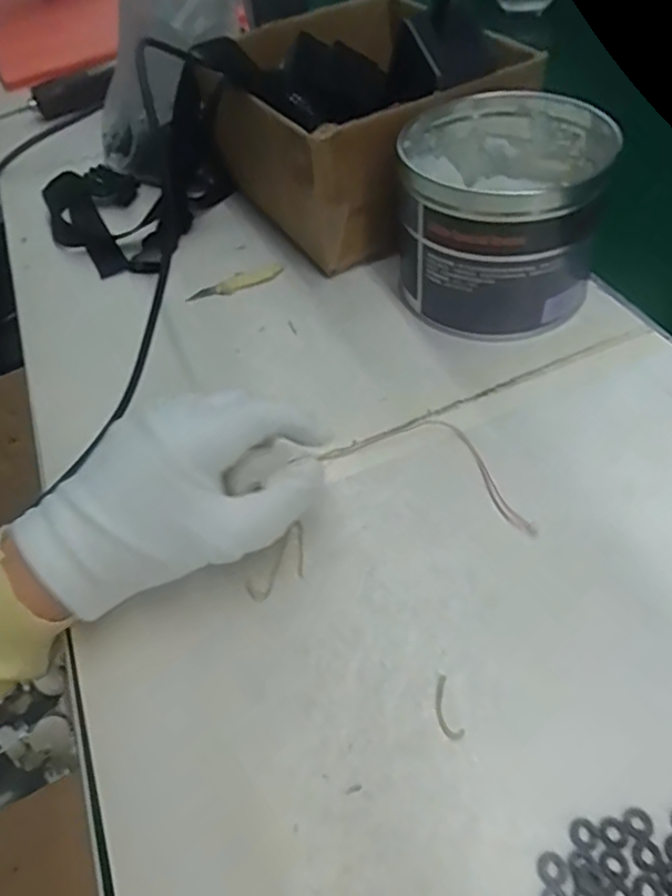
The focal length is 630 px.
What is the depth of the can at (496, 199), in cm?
41.6
